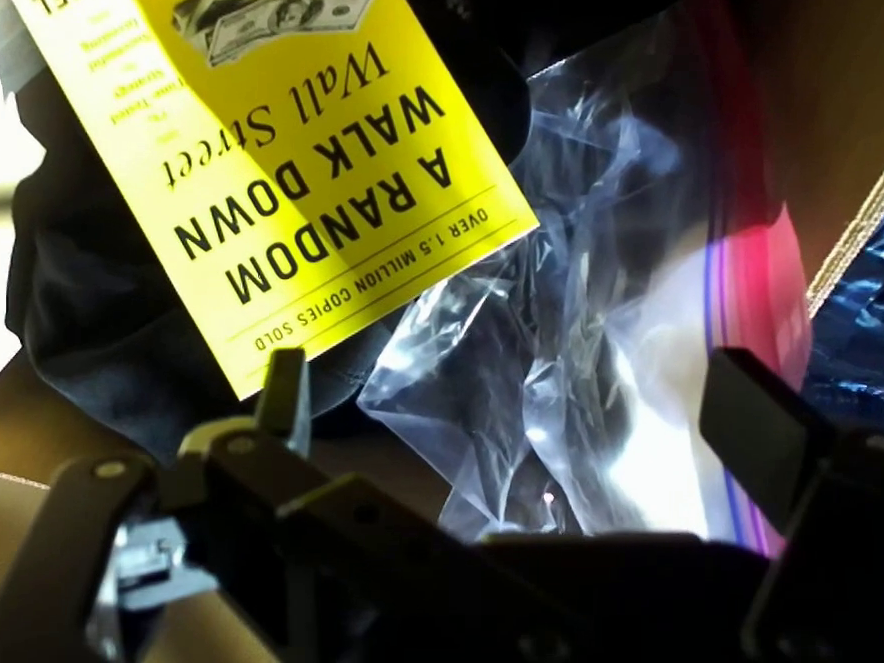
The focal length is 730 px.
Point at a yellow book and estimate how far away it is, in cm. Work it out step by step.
Position in the image: (304, 164)
Opposite edges: (114, 176), (408, 7)
Span in pixels = √((408 - 114)² + (176 - 7)²) = 339 px
True span ≈ 13.7 cm
Distance = focal length × true span / span in pixels = 730 × 13.7 / 339 = 29.5 cm
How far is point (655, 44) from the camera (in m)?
0.340
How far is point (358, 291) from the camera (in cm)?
29.4
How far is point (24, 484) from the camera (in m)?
0.386
